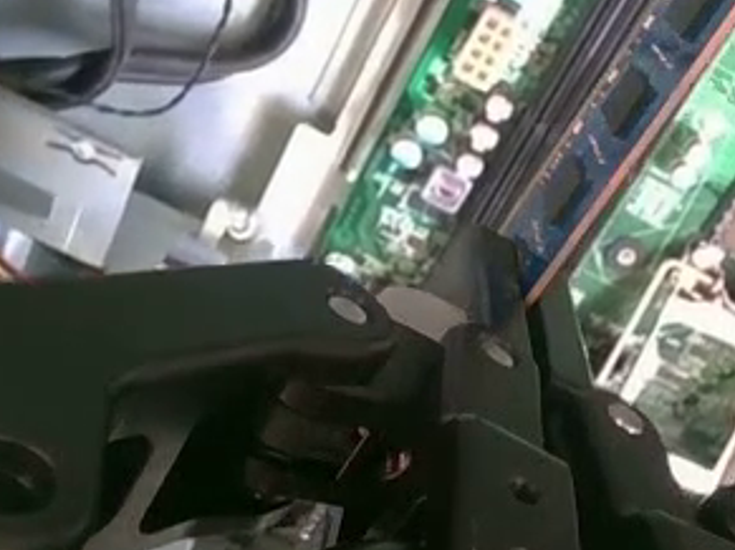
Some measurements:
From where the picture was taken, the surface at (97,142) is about 10 inches away.
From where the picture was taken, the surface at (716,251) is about 11 inches away.
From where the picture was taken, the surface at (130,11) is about 10 inches away.
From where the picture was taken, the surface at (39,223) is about 10 inches away.
